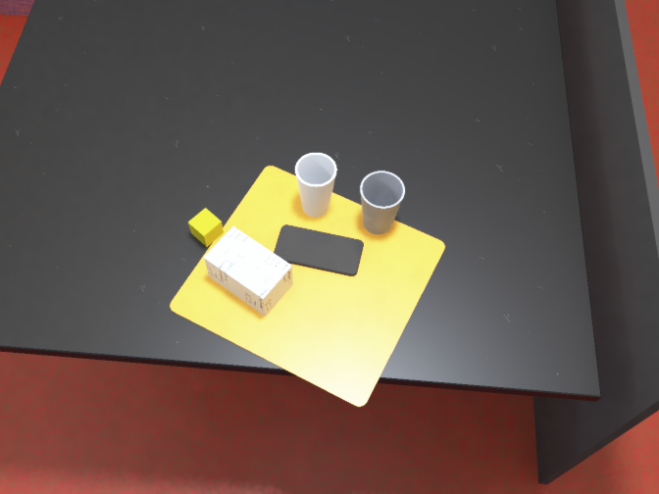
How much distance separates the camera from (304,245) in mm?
1223

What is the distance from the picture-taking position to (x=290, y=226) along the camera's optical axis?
1241 mm

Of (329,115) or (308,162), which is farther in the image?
(329,115)

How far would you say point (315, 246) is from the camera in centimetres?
122.2

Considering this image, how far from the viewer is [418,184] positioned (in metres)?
1.30

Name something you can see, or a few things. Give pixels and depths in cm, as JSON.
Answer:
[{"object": "cube", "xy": [206, 227], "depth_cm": 119.9}, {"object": "cup", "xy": [380, 195], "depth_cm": 123.3}, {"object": "phone", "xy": [319, 250], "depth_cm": 121.9}, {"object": "box", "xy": [249, 271], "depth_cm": 112.6}]

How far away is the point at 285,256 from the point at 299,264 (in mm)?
28

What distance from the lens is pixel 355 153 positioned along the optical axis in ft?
4.38

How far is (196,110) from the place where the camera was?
1.38m

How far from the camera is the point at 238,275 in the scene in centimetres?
112.1

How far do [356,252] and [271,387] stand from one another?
66.0 centimetres

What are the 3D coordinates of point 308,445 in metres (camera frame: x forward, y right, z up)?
(1.681, -0.051, -0.476)

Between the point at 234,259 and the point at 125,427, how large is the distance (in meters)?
0.78

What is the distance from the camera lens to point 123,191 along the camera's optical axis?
1.28m

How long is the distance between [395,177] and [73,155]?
2.018 ft

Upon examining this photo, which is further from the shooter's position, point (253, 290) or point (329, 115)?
point (329, 115)

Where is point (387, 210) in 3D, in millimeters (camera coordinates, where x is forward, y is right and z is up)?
(1158, 96, 61)
